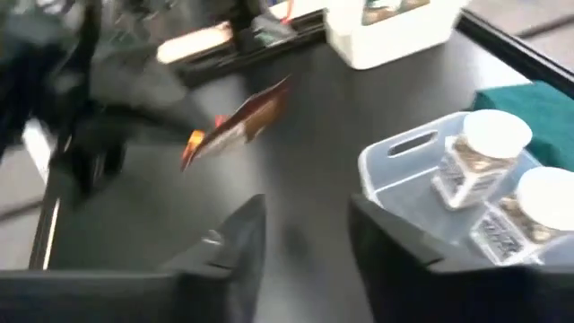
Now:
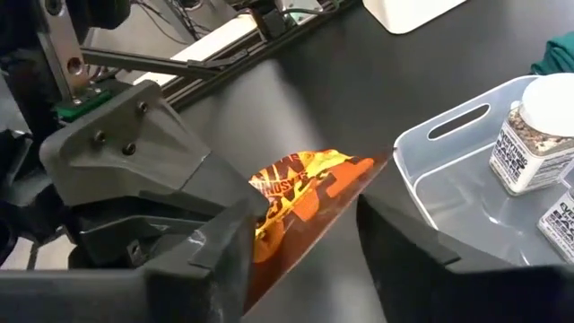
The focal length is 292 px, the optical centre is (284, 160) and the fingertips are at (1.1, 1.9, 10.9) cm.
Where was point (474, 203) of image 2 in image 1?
[419, 216]
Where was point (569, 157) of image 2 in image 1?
[494, 177]
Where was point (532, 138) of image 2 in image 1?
[470, 158]
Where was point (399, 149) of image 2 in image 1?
[364, 161]
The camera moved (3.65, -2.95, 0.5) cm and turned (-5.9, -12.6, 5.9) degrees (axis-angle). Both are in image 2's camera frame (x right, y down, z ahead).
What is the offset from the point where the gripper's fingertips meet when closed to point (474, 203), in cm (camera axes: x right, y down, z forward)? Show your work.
In image 1: (419, 216)
Lens distortion: small
Without the rotation = (419, 216) rotated by (5.9, 12.6, -5.9) degrees = (509, 172)
Parallax in x = 509 - 474 = 35 px
Pixels from centre = 509 - 284 = 225 px
Depth = (focal length * move right - pixels from centre * move ahead) / parallax = (292 * 3.65 - 225 * 0.5) / 35 = (1065.8 - 112.5) / 35 = 953.3 / 35 = 27.2 cm
Right of the camera ~ 18.0 cm
Down from the camera ~ 4.0 cm
Offset = (right, down, depth) - fingertips = (18.0, 4.0, 27.2) - (1.1, 1.9, 10.9) = (16.9, 2.1, 16.3) cm
Between the fingers? no
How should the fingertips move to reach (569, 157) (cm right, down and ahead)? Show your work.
In image 1: (494, 177)
Lens distortion: small
Without the rotation = (494, 177) rotated by (5.9, 12.6, -5.9) degrees = (612, 117)
Parallax in x = 612 - 569 = 43 px
Pixels from centre = 612 - 284 = 328 px
Depth = (focal length * move right - pixels from centre * move ahead) / parallax = (292 * 3.65 - 328 * 0.5) / 43 = (1065.8 - 164) / 43 = 901.8 / 43 = 21.0 cm
Right of the camera ~ 20.7 cm
Down from the camera ~ -0.2 cm
Offset = (right, down, depth) - fingertips = (20.7, -0.2, 21.0) - (1.1, 1.9, 10.9) = (19.6, -2.1, 10.1) cm
Between the fingers? no
